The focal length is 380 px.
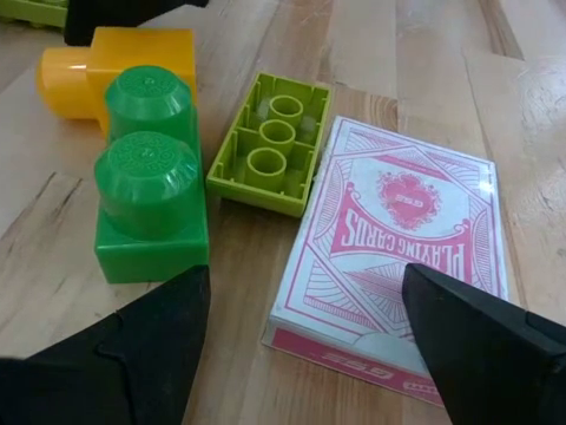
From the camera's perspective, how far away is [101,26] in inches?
5.93

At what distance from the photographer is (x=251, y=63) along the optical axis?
185 mm

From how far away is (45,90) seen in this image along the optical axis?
0.135 m

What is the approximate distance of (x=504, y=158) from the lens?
170 millimetres

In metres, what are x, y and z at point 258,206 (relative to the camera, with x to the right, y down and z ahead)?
(-0.008, -0.002, 0.124)

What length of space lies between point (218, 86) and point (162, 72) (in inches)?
2.28

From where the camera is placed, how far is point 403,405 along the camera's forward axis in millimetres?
103

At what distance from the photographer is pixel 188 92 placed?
11.7 centimetres

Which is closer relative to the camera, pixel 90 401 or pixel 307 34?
pixel 90 401

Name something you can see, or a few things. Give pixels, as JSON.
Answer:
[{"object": "card pack", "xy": [399, 236]}]

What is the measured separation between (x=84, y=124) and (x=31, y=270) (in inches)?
2.50

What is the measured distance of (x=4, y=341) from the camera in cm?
9.6

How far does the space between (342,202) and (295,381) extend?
56mm

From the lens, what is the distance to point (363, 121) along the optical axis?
172mm

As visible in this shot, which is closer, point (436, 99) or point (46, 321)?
point (46, 321)

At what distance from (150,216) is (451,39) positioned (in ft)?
0.702

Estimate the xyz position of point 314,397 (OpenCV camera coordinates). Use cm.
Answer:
(0.8, 4.9, 10.1)
